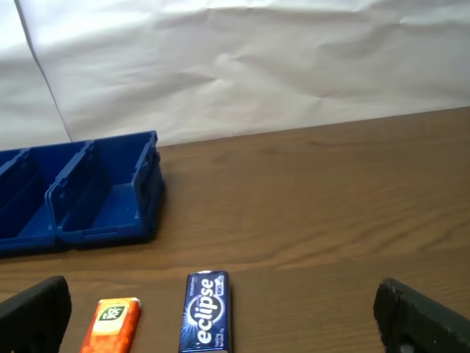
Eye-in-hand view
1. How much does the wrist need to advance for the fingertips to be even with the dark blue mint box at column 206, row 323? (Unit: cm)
Approx. 9.8 cm
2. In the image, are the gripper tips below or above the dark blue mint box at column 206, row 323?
Above
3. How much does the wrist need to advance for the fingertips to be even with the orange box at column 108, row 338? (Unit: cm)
Approx. 9.4 cm
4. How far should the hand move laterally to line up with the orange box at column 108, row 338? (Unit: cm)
9.9 cm to the left
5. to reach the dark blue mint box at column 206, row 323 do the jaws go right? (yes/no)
No
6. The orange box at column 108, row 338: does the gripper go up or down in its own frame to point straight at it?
Down
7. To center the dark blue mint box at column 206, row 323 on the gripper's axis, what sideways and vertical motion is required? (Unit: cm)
1.8 cm to the left, 14.9 cm down
